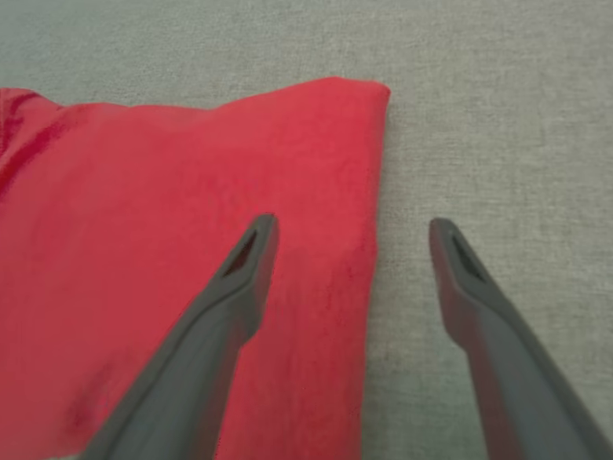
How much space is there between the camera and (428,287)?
0.457ft

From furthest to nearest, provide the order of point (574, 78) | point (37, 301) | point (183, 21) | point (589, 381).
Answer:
1. point (183, 21)
2. point (37, 301)
3. point (574, 78)
4. point (589, 381)

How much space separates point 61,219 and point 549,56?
228mm

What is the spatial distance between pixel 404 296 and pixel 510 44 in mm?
129

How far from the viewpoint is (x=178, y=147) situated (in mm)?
168

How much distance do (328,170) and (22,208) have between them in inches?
5.67

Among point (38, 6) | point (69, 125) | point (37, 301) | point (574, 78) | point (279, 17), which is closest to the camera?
point (574, 78)

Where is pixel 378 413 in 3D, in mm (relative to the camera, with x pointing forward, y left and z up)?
(132, -25, -62)

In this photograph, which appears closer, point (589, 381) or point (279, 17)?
point (589, 381)

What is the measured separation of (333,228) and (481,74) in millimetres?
103

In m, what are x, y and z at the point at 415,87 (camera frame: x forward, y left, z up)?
(0.171, -0.051, 0.066)

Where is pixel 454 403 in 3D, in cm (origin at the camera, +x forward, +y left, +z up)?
(12.6, -4.9, -5.8)

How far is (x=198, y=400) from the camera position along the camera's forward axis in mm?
67

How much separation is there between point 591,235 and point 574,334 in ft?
0.119

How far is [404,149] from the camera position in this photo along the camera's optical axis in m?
0.161

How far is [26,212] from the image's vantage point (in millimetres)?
187

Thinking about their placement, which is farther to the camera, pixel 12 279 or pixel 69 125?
pixel 69 125

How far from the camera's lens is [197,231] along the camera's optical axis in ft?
0.514

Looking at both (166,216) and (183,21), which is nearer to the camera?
(166,216)

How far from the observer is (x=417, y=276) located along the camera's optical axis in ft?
0.465

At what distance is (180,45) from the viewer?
240 millimetres

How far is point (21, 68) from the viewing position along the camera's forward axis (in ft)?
0.950

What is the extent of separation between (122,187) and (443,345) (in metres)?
0.144
